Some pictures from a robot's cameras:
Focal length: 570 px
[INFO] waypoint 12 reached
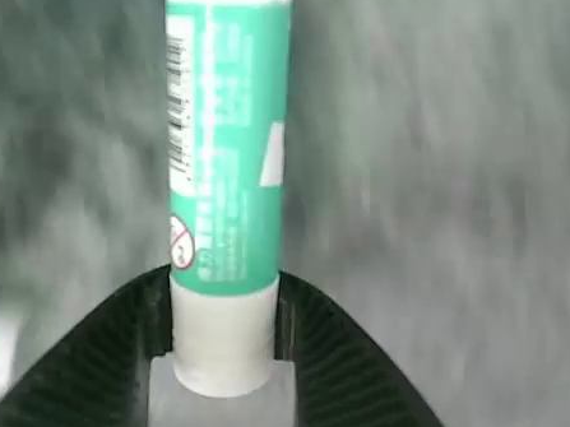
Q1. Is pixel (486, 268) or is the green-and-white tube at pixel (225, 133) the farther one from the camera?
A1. Pixel (486, 268).

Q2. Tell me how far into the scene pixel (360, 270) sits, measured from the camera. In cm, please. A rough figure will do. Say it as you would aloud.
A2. Thirteen centimetres.

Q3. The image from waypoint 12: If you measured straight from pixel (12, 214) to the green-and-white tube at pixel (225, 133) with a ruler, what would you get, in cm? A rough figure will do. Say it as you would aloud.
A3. Six centimetres.

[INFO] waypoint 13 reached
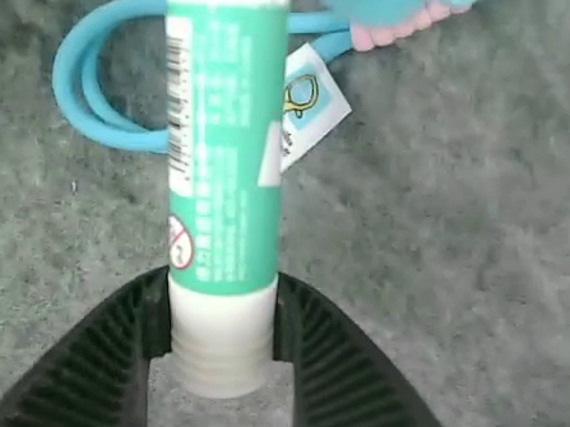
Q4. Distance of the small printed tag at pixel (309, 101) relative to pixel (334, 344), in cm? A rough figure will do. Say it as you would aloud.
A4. Nine centimetres.

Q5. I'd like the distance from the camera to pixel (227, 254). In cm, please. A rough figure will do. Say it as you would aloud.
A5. Ten centimetres.

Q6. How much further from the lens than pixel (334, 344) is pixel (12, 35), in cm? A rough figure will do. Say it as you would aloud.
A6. Six centimetres.

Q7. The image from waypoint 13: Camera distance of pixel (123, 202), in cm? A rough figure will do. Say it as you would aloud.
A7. Eighteen centimetres.

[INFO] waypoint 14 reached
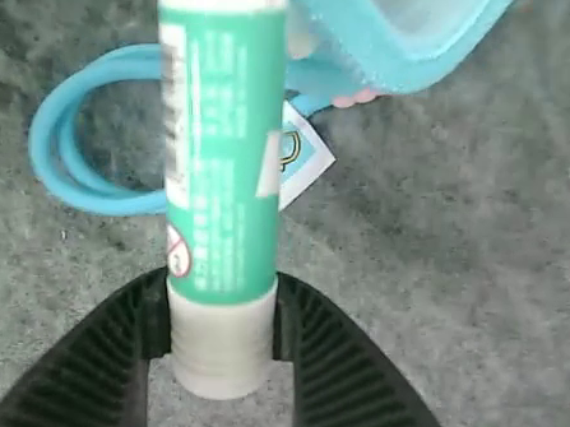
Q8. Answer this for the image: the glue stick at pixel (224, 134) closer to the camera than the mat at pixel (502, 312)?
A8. Yes.

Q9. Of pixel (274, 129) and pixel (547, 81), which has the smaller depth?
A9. Pixel (274, 129).

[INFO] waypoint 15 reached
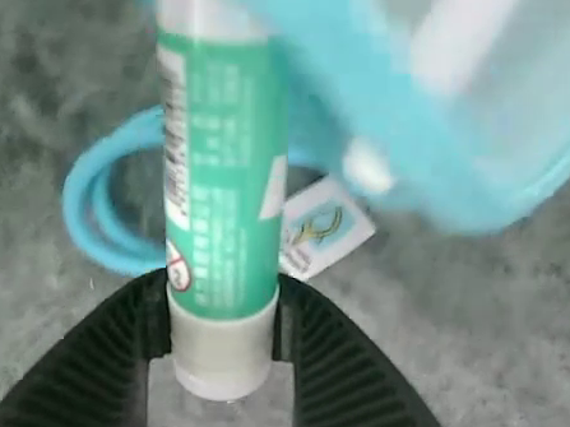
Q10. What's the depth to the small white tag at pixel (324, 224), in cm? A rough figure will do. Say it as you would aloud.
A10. Seventeen centimetres.

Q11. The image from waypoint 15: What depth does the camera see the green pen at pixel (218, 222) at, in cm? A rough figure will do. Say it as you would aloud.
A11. Ten centimetres.

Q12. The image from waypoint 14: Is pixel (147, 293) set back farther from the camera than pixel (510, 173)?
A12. No.

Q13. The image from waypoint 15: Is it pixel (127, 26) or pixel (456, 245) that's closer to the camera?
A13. Pixel (127, 26).

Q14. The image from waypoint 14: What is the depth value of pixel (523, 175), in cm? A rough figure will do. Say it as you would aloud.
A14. Eighteen centimetres.

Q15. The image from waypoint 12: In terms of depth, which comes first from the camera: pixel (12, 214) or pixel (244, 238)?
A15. Pixel (244, 238).

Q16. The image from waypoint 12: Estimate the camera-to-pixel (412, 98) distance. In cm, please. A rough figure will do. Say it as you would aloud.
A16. Eleven centimetres.

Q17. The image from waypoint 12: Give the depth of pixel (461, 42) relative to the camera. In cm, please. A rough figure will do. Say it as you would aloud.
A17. Eleven centimetres.

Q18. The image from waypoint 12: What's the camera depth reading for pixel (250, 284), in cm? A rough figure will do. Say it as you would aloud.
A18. Eleven centimetres.

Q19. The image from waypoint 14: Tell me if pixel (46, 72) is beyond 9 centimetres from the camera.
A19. Yes.

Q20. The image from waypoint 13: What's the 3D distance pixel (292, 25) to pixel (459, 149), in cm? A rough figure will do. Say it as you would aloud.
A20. Seven centimetres.

